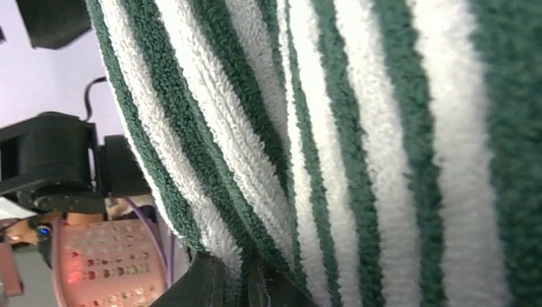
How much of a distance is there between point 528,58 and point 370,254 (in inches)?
1.68

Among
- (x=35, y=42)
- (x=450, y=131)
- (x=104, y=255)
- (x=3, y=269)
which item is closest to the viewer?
(x=450, y=131)

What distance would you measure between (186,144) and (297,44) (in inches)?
1.47

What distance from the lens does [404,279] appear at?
7.8 centimetres

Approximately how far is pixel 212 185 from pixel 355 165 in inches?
1.70

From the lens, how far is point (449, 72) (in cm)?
6.4

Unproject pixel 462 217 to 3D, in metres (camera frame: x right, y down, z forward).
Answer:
(0.028, 0.010, 0.066)

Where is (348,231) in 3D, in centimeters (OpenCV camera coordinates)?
(1.5, 1.5, 8.7)

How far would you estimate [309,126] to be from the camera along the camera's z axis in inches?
3.57

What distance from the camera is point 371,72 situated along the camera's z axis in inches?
2.94

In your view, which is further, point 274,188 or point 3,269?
point 3,269

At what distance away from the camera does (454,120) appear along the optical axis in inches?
2.54

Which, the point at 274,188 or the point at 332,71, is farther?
the point at 274,188

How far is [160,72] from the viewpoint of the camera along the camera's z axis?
10.3cm

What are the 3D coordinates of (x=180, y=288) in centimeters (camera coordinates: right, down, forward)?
(-2.0, 3.0, 9.3)

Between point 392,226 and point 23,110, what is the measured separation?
0.711 m

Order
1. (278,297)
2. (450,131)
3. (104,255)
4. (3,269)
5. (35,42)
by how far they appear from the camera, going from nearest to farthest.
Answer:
(450,131), (278,297), (35,42), (104,255), (3,269)

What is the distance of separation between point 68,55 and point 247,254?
2.064 ft

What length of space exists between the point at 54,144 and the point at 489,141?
0.382 m

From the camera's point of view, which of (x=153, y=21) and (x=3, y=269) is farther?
(x=3, y=269)

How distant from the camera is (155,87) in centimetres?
10.5

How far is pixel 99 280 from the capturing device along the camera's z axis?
69.7cm

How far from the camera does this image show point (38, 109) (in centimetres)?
66.6
